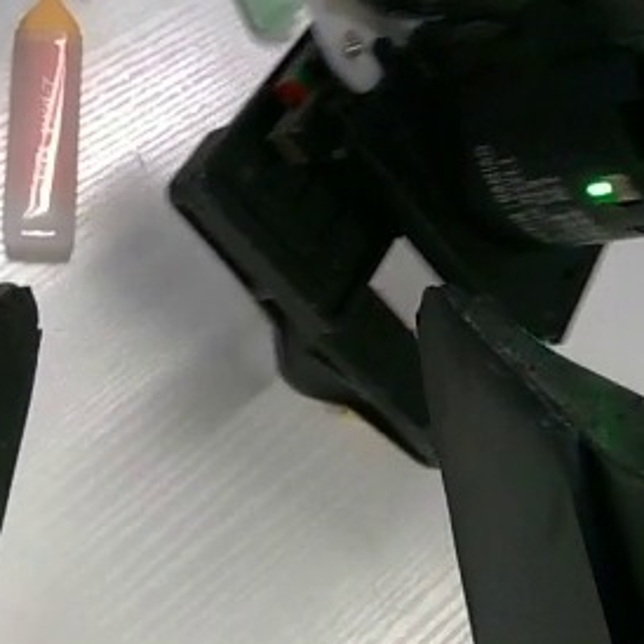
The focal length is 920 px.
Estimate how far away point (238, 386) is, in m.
0.31
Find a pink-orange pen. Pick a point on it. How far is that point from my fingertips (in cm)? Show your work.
Where the fingertips would meet: at (223, 302), depth ≈ 14.9 cm
Pink-orange pen: at (48, 41), depth ≈ 31.7 cm
Ahead = object depth − fingertip depth = 31.7 − 14.9 = 16.8 cm
Right of the fingertips ≈ -6.7 cm
Down from the fingertips ≈ -7.2 cm
Total distance = √(ahead² + right² + down²) = √(16.8² + (-6.7)² + (-7.2)²) = 19.5 cm
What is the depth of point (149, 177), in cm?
32.7
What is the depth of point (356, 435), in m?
0.32
